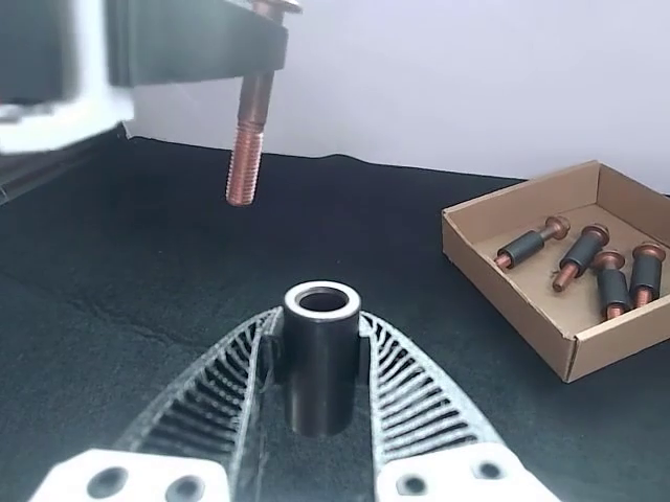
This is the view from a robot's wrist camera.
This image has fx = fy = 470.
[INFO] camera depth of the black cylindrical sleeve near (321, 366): 4.7 inches
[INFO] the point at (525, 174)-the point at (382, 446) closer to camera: the point at (382, 446)
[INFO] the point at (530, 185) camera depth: 15.4 inches
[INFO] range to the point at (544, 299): 13.5 inches
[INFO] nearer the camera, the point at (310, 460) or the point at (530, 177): the point at (310, 460)
